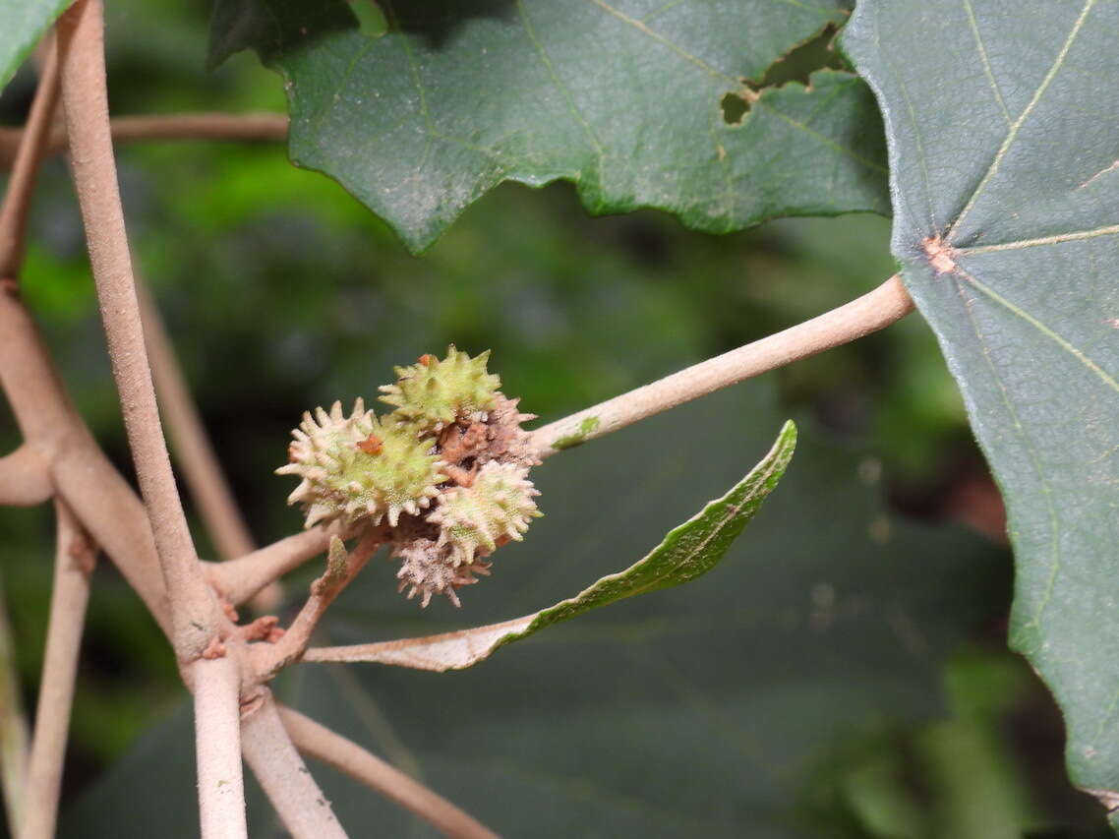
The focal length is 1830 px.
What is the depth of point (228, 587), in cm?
16.2
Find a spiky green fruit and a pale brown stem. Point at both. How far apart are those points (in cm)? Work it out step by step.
Spiky green fruit: pixel (359, 466), depth ≈ 15.2 cm
Pale brown stem: pixel (730, 368), depth ≈ 15.4 cm
Difference across the image ≈ 3.2 cm
Depth difference = 15.4 − 15.2 = 0.2 cm
Distance = √(difference across the image² + depth difference²) = √(3.2² + 0.2²) = 3.2 cm
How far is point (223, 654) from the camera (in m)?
0.159
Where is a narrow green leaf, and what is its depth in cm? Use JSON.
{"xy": [614, 587], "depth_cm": 15.0}
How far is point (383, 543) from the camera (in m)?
0.158
